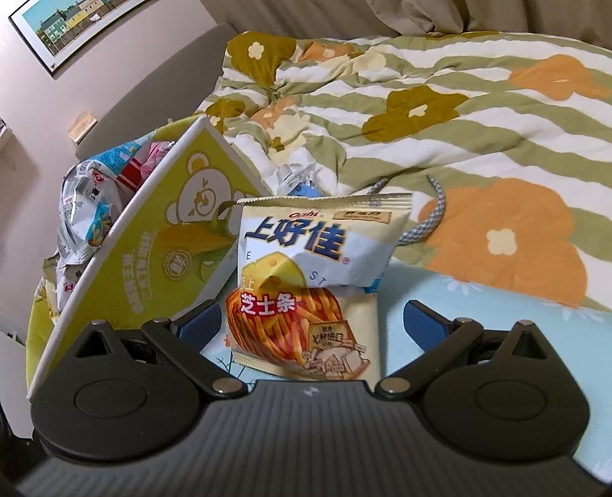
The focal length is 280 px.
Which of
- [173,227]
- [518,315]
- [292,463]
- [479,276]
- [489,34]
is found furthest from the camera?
[489,34]

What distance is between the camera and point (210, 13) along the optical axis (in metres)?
1.185

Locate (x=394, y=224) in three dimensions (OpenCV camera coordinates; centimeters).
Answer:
(4.5, -0.9, 14.6)

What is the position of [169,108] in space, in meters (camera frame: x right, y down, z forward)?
(-0.665, -0.630, 1.133)

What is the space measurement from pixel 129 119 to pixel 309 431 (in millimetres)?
1399

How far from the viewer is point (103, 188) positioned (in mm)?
178

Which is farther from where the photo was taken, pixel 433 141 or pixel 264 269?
pixel 433 141

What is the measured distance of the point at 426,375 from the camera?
0.198 feet

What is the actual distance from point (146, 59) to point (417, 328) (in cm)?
158.5

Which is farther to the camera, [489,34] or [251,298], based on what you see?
[489,34]

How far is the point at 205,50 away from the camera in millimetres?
1179

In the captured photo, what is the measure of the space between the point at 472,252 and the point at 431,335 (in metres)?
0.302

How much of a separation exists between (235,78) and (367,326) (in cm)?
123.4

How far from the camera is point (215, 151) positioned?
221 millimetres

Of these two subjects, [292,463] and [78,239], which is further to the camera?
[78,239]

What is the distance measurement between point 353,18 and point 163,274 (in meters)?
1.313

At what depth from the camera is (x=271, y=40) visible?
0.917 metres

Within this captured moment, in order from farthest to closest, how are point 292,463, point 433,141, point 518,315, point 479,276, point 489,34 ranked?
point 489,34, point 433,141, point 479,276, point 518,315, point 292,463

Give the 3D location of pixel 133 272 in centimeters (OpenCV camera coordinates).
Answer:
(-13.3, 2.4, 18.5)

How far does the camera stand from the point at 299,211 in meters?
0.167

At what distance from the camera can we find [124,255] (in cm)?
17.6

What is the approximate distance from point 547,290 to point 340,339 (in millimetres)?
307

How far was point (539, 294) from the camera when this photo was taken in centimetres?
27.0
